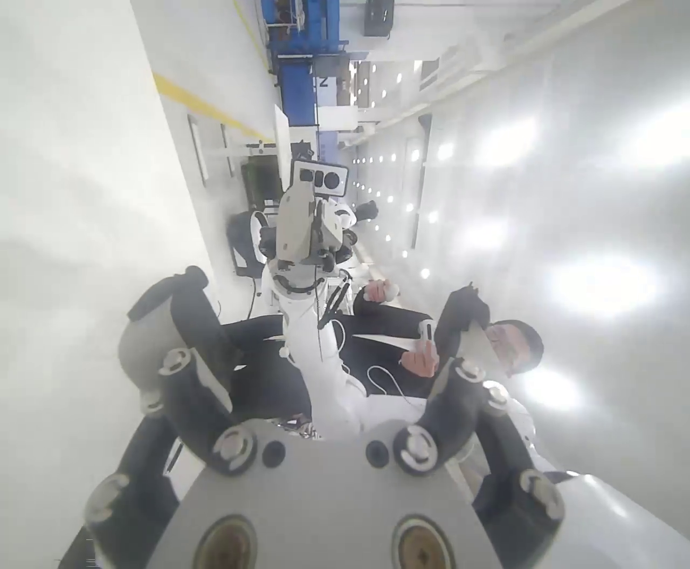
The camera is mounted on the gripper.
* **nearest to cam (the spot at pixel (x=353, y=30)|the spot at pixel (x=395, y=222)):** the spot at pixel (x=353, y=30)
* **deeper object, the spot at pixel (x=604, y=26) vs the spot at pixel (x=461, y=272):** the spot at pixel (x=461, y=272)
* **direct distance the spot at pixel (x=209, y=117)–the spot at pixel (x=198, y=196):** 85 cm
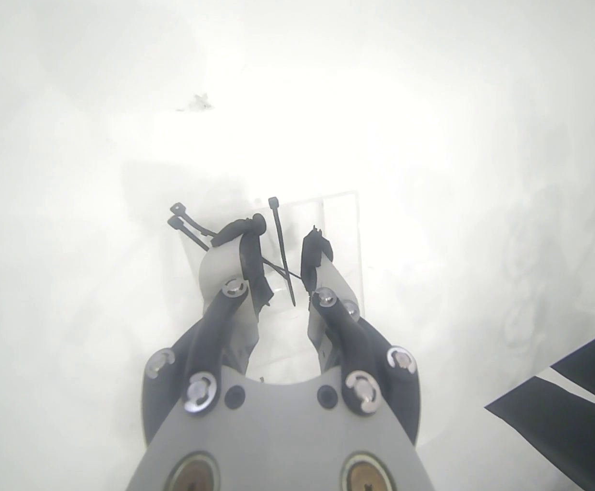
* **nearest to cam (the spot at pixel (x=260, y=17)|the spot at pixel (x=369, y=371)):** the spot at pixel (x=369, y=371)
* **deeper object, the spot at pixel (x=209, y=138) vs the spot at pixel (x=397, y=350):** the spot at pixel (x=209, y=138)
* **direct distance the spot at pixel (x=397, y=350)–the spot at pixel (x=135, y=412):** 20 cm
